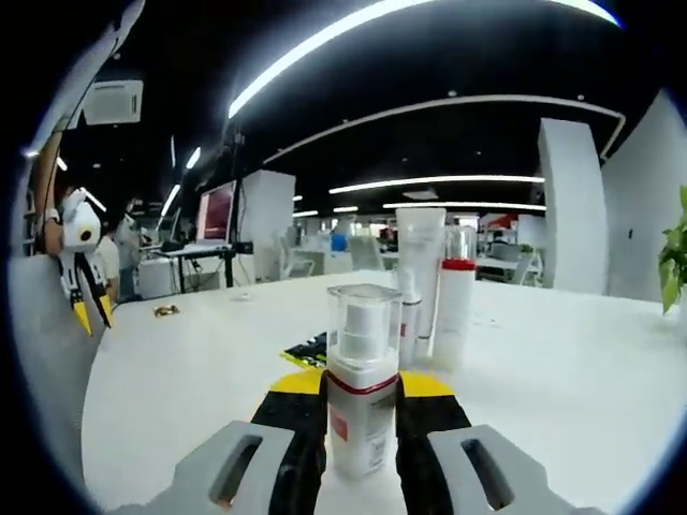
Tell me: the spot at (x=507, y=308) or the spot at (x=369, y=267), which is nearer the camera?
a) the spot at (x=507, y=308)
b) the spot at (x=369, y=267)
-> a
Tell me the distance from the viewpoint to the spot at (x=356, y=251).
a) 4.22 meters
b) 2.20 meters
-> b
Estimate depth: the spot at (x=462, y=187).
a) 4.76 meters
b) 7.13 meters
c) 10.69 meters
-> a
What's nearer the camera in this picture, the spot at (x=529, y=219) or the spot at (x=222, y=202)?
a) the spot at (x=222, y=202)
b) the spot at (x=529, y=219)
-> a
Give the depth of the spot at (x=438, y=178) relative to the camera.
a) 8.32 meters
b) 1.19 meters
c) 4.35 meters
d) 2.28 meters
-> c
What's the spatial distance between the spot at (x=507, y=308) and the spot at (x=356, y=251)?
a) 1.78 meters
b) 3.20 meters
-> a
